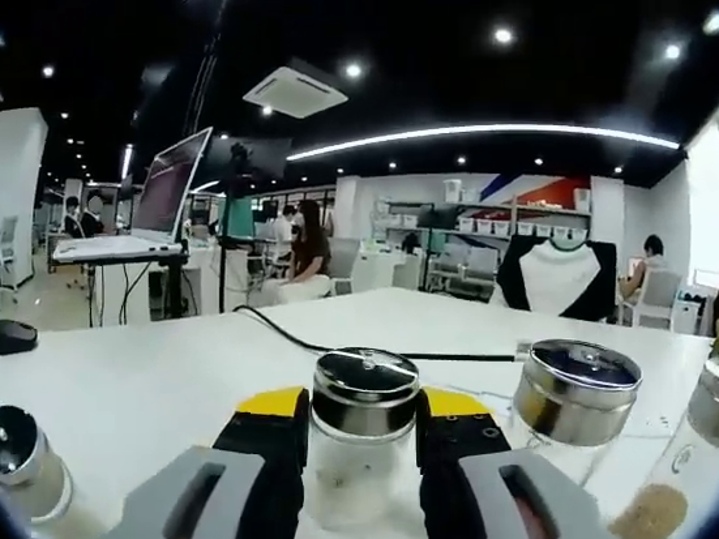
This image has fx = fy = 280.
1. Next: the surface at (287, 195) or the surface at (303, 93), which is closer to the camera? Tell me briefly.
The surface at (303, 93) is nearer.
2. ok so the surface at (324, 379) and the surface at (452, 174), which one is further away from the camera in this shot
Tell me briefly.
My answer is the surface at (452, 174).
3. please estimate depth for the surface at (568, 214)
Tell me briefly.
I'd estimate 11.5 feet.
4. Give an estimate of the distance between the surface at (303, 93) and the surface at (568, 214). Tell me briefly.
Looks like 14.1 feet.
